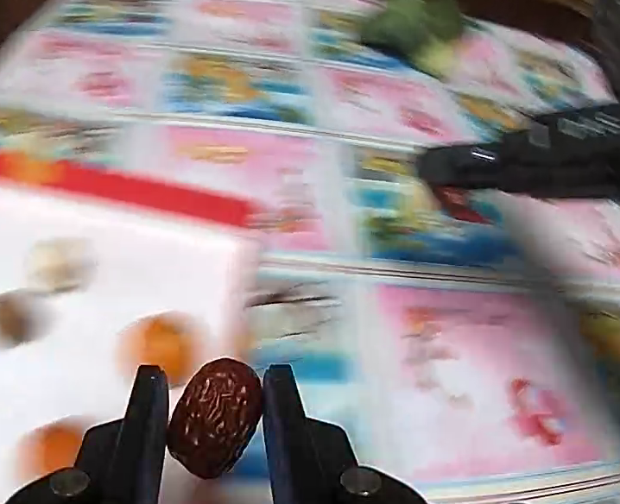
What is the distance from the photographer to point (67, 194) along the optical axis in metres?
0.287

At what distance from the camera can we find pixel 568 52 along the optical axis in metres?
0.720

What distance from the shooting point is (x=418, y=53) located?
0.565 metres

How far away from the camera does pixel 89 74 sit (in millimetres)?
430

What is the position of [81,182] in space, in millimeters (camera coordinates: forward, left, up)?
(283, 130, 40)

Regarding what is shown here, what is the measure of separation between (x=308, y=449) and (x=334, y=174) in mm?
316

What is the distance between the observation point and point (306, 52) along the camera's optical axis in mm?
553

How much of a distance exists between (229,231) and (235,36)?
0.340 metres

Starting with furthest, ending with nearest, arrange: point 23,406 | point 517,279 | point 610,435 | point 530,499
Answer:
1. point 517,279
2. point 610,435
3. point 530,499
4. point 23,406

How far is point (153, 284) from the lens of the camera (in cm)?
26.4

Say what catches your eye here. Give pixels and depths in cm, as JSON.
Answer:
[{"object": "wrinkled date", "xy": [217, 427], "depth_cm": 11.1}, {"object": "counter", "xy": [480, 349], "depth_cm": 29.8}]

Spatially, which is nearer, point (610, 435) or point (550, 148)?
point (550, 148)

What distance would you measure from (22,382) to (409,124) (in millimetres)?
390

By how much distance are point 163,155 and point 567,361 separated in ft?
1.011

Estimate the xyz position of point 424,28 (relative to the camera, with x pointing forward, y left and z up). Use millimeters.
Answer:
(551, -136, 247)

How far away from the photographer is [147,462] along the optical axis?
0.086m

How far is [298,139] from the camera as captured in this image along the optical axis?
0.417m

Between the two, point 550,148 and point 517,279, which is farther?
point 517,279
